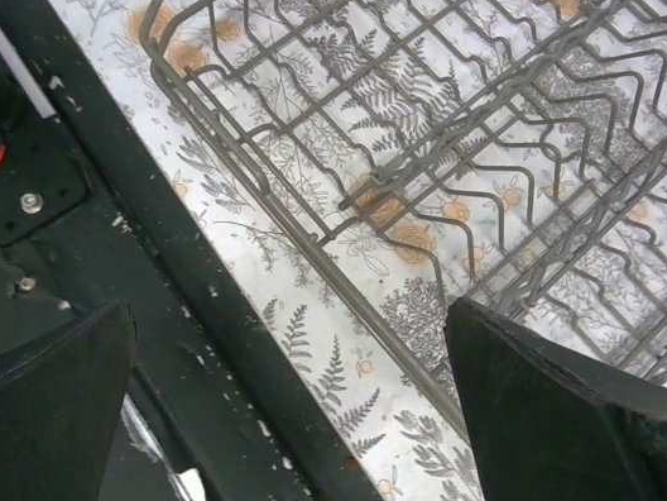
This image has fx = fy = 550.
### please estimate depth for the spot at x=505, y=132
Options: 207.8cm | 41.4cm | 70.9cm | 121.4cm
41.4cm

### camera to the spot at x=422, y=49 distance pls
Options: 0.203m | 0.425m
0.425m

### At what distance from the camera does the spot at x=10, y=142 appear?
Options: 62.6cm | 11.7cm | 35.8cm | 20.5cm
35.8cm

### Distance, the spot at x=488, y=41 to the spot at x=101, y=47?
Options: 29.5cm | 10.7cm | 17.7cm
29.5cm

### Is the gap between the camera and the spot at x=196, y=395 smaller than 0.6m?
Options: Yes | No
Yes

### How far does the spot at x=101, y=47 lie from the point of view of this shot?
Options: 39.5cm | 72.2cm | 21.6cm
39.5cm

